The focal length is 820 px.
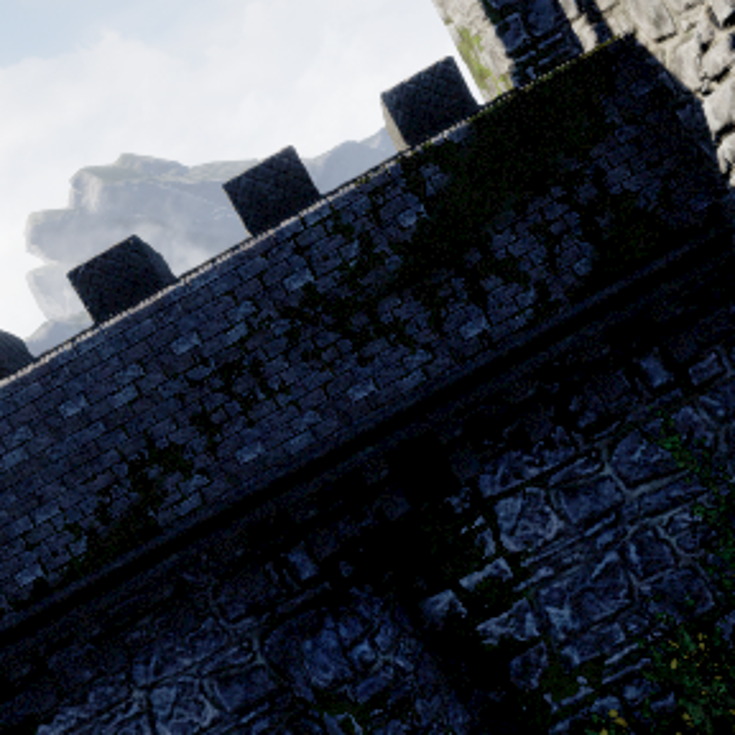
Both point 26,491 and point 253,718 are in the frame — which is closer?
point 26,491

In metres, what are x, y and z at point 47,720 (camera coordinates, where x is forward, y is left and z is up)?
(10.69, 4.12, -4.45)

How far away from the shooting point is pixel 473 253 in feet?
31.0

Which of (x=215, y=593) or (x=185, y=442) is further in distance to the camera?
(x=215, y=593)

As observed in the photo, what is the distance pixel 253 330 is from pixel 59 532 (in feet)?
10.9

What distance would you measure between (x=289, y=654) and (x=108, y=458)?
341 cm

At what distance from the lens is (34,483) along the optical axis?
31.3ft

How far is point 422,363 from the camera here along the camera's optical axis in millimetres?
9649

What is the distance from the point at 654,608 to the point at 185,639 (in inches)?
236

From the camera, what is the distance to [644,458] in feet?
35.0

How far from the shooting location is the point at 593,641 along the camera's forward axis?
11095mm

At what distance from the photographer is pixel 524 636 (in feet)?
36.1

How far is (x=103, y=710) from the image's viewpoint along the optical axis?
1072 cm

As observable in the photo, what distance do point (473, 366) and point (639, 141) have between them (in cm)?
319

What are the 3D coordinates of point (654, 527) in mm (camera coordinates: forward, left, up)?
(10852, -3578, -1942)

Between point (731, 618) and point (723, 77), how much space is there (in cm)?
700

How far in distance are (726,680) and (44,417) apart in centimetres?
910

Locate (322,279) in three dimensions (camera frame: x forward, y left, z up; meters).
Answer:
(9.35, 0.54, 1.05)

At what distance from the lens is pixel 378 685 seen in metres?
10.0

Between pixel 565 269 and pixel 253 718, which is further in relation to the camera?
pixel 253 718

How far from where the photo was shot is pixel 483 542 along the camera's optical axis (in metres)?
10.7
